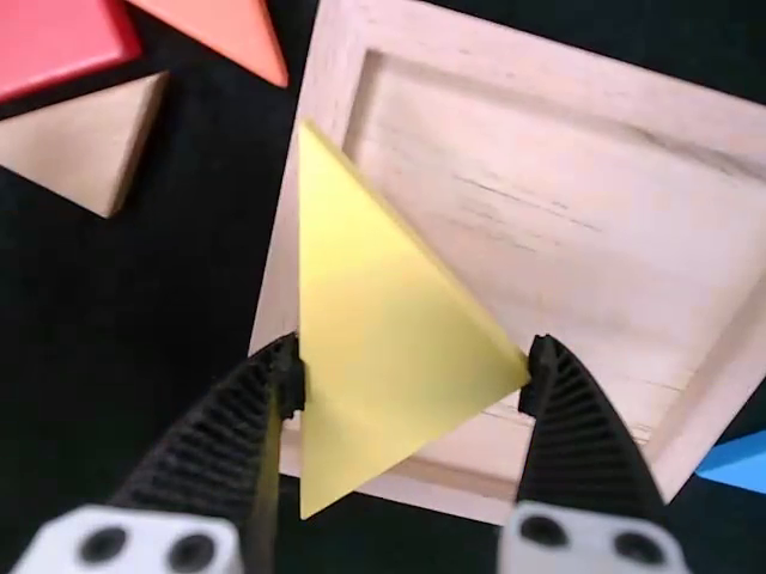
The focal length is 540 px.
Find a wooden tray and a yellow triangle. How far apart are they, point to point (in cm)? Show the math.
Wooden tray: pixel (573, 203), depth ≈ 12.1 cm
Yellow triangle: pixel (384, 347), depth ≈ 11.3 cm
Gap across the image ≈ 5.2 cm
Depth gap = 12.1 − 11.3 = 0.8 cm
Total distance = √(gap across the image² + depth gap²) = √(5.2² + 0.8²) = 5.3 cm
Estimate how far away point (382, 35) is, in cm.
10.4
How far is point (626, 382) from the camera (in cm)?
14.1
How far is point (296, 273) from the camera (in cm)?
13.0
